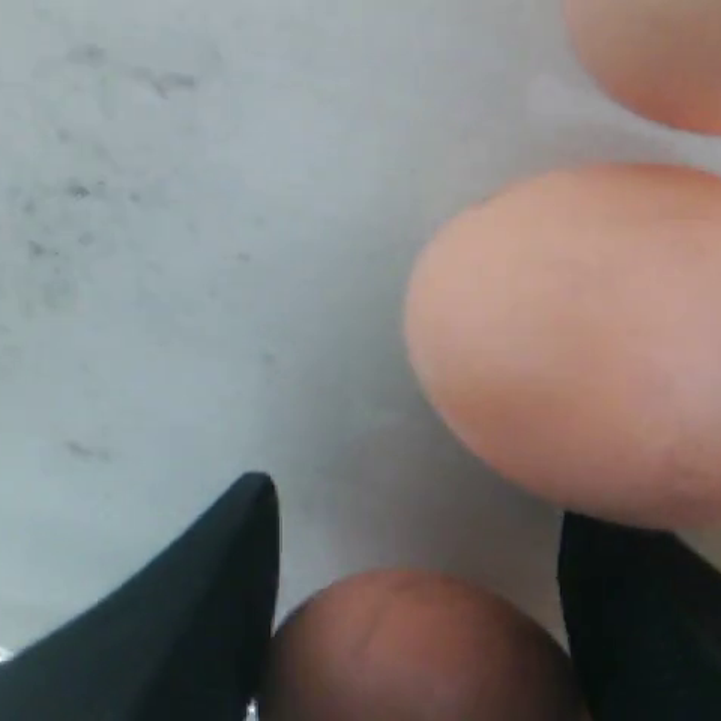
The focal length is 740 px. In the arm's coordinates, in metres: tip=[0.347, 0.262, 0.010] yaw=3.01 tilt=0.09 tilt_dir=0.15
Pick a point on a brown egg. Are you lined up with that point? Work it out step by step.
Brown egg: at (410, 646)
Spot straight below the gripper: (428, 526)
Offset right in the image ≈ 0.000 m
Offset up in the image ≈ 0.004 m
Image right, in the arm's axes = (cos(yaw), sin(yaw)) = (cos(3.01), sin(3.01)) = (-0.991, 0.131)
Image up, in the arm's axes = (-sin(yaw), cos(yaw)) = (-0.131, -0.991)
Move = offset right · image right + offset up · image up = 0.000 · (-0.991, 0.131) + 0.004 · (-0.131, -0.991) = (-0.001, -0.004) m
New position = tip + move = (0.347, 0.262) + (-0.001, -0.004) = (0.346, 0.258) m
Distance to move = √((-0.001)² + (-0.004)²) = 0.004 m
Lined up (within 0.02 m)? 0.004 < 0.02, so yes
